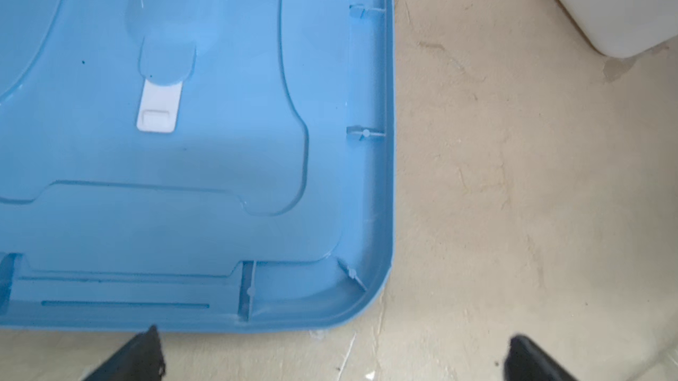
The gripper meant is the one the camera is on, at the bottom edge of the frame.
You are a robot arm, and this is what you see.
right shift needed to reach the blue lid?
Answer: no
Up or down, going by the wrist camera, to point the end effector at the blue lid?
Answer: up
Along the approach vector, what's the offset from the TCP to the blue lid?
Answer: 108 millimetres
